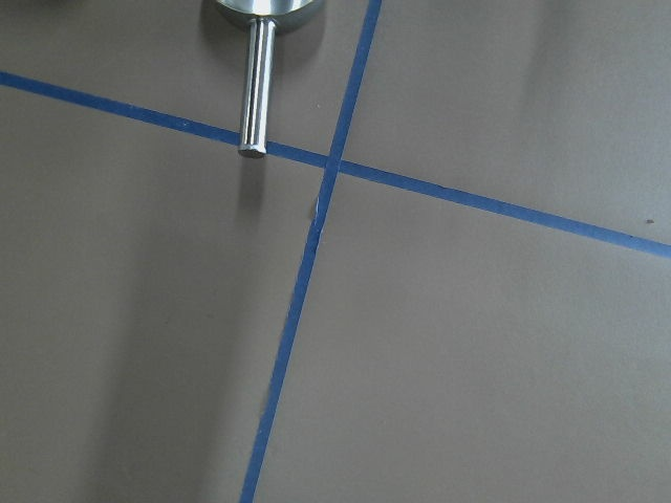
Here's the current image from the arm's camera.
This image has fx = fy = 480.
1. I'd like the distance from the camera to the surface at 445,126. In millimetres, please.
Looks like 383 mm.
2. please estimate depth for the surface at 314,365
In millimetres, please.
About 375 mm from the camera.
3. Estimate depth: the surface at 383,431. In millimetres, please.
About 377 mm.
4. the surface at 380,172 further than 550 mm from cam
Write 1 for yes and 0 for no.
0
